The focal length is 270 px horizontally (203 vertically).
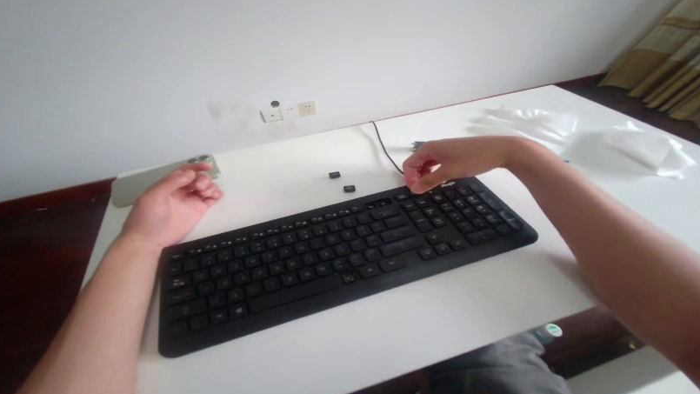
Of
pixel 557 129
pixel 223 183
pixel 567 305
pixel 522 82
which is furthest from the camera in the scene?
pixel 522 82

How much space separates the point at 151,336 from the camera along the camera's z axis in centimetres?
27.0

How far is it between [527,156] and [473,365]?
0.38 m

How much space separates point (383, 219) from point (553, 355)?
842mm

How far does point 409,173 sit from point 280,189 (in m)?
0.19

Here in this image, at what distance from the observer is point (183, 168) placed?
1.068ft

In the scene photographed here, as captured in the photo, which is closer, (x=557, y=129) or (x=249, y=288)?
(x=249, y=288)

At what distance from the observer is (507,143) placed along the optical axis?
274 millimetres

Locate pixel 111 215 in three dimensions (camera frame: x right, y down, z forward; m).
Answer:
(-0.348, 0.035, 0.381)

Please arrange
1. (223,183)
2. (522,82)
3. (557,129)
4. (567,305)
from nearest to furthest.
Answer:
(567,305)
(223,183)
(557,129)
(522,82)

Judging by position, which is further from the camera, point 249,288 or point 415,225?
point 415,225

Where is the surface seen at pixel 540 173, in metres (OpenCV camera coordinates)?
(0.185, -0.031, 0.269)

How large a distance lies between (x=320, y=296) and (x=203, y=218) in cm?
21.4

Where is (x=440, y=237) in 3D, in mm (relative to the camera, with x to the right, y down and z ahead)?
(105, 60, 322)

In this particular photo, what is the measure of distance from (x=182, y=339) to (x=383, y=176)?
34.0 centimetres

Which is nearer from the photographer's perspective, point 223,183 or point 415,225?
point 415,225

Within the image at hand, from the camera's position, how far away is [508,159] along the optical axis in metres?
0.28

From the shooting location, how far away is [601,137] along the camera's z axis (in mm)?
441

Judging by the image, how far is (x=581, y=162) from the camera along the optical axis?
0.44 meters

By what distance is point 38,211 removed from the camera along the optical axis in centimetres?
150.6

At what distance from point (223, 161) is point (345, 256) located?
0.31m

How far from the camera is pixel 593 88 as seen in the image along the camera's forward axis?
1786 millimetres

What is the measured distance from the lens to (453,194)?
0.36 meters
